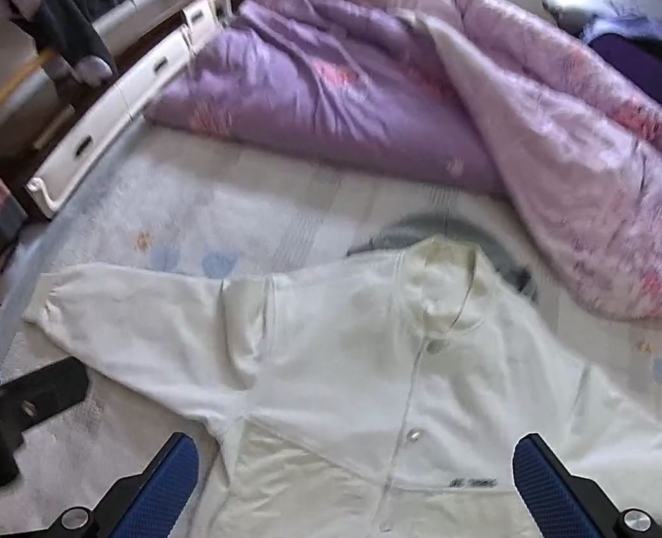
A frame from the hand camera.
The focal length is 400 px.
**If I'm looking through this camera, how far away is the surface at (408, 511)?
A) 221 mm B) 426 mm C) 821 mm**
B)

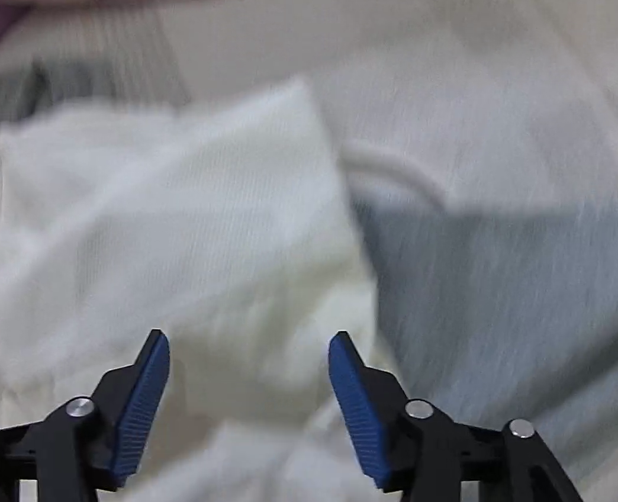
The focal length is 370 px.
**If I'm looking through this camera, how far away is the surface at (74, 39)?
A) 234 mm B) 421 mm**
A)

